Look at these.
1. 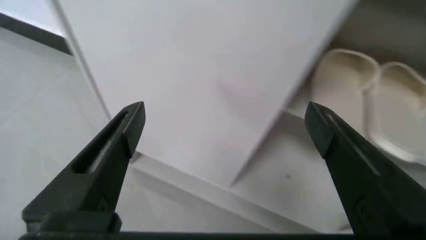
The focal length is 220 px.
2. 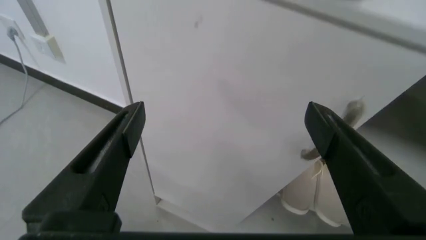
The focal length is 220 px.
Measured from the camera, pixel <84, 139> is 793 mm away.
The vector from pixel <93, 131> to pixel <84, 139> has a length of 44 mm.
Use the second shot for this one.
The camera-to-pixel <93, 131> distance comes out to 792 mm.
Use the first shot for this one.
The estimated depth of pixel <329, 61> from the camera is 329 mm.
